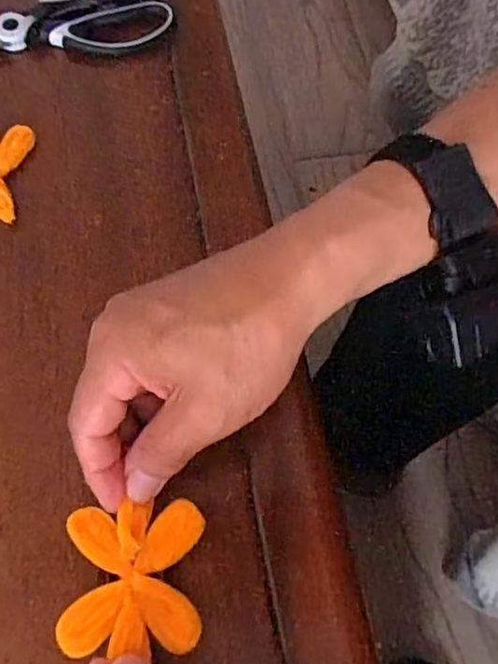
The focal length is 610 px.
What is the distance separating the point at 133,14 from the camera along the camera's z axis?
41.9cm

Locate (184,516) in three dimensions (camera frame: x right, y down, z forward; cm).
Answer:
(-3.1, 8.7, 29.1)

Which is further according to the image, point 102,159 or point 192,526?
point 102,159

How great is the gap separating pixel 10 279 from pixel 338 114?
2.400 feet

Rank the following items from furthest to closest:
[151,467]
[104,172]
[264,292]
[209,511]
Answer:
[104,172]
[209,511]
[151,467]
[264,292]

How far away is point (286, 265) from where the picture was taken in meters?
0.258

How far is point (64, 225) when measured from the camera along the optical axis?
366mm

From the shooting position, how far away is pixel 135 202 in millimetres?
372

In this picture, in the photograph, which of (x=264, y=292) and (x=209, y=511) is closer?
(x=264, y=292)

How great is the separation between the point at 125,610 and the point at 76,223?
218 mm

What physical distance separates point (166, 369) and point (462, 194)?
145mm

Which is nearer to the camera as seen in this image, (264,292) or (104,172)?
(264,292)

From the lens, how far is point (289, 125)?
37.22 inches

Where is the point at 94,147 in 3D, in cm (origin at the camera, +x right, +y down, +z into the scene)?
(-10.0, -12.0, 38.8)

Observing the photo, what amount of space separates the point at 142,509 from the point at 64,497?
4.5cm

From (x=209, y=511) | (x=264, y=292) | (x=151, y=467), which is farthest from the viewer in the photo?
(x=209, y=511)

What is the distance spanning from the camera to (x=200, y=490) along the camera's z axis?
1.026 feet

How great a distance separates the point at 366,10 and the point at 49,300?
0.897 metres

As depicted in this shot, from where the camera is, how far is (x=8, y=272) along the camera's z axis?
351 millimetres

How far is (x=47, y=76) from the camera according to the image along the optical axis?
40.5 centimetres

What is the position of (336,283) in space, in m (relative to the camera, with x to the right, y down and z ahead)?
(0.036, -0.020, 0.260)

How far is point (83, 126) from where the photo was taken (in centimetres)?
39.3

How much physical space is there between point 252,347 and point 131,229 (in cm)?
15.1
